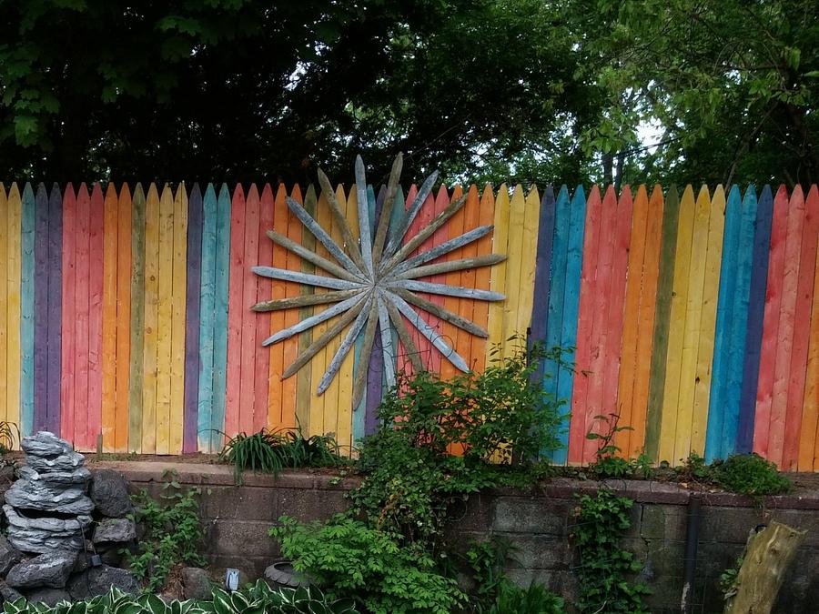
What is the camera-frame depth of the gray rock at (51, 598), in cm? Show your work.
Edge pixels: (25, 596), (70, 598)
True span across the line of sight ≈ 25.1 cm
Span in pixels = √((70 - 25)² + (598 - 596)²) = 45 px
Focal length ≈ 730 px
Distance from the camera = focal length · true span / span in pixels = 730 · 25.1 / 45 = 407.2 cm
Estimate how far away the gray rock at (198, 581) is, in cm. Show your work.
Edge pixels: (196, 567), (196, 599)
True span across the line of sight ≈ 19.4 cm
Span in pixels = 599 - 567 = 32 px
Distance from the camera = focal length · true span / span in pixels = 730 · 19.4 / 32 = 442.6 cm
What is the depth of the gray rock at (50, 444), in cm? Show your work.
Edge pixels: (20, 444), (73, 451)
True span across the line of sight ≈ 31.5 cm
Span in pixels = √((73 - 20)² + (451 - 444)²) = 53 px
Distance from the camera = focal length · true span / span in pixels = 730 · 31.5 / 53 = 433.9 cm
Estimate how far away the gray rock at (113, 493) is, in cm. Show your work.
Edge pixels: (110, 469), (110, 517)
True span across the line of sight ≈ 29.0 cm
Span in pixels = 517 - 469 = 48 px
Distance from the camera = focal length · true span / span in pixels = 730 · 29.0 / 48 = 441.0 cm
